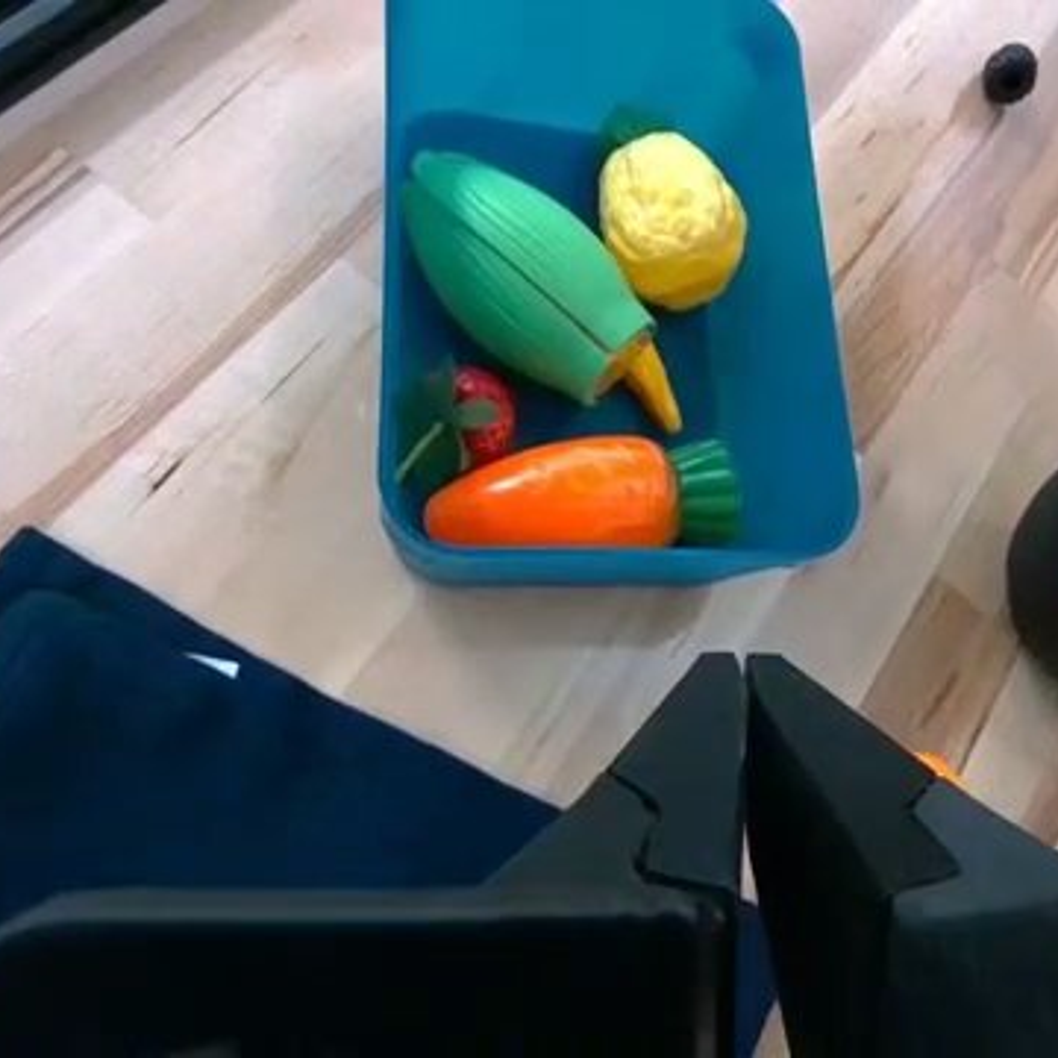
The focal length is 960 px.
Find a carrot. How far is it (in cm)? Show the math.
Pixel: (595, 489)
Opposite edges: (442, 490), (736, 490)
Span in pixels = 736 - 442 = 294 px
Physical span: about 8.4 cm
Distance = focal length * physical span / span in pixels = 960 * 8.4 / 294 = 27.4 cm
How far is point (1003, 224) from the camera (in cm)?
40.2
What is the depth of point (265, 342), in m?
0.284
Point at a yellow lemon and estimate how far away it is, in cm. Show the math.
Pixel: (674, 221)
Opposite edges: (626, 144), (717, 295)
Span in pixels = sqrt((717 - 626)^2 + (295 - 144)^2) = 176 px
Physical span: about 5.5 cm
Distance = focal length * physical span / span in pixels = 960 * 5.5 / 176 = 30.0 cm
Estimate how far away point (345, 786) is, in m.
0.254
